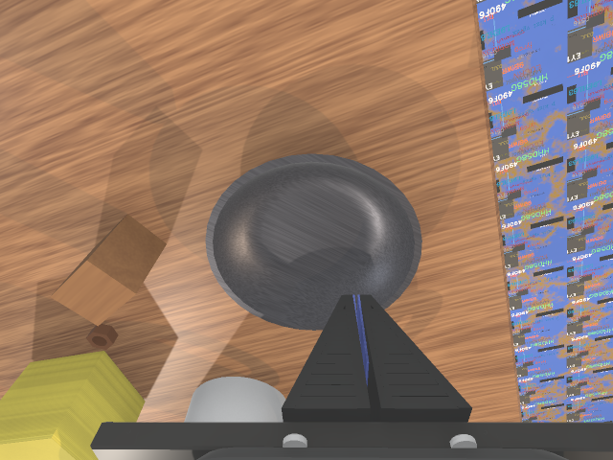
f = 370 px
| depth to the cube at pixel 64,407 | 19.0 cm. |
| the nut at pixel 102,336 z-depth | 20.4 cm. |
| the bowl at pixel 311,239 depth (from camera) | 16.8 cm. |
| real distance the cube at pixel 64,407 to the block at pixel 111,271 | 10.0 cm. |
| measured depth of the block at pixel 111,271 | 14.5 cm. |
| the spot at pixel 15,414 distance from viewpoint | 19.4 cm. |
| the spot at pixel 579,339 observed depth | 127.5 cm. |
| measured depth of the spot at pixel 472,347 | 20.9 cm. |
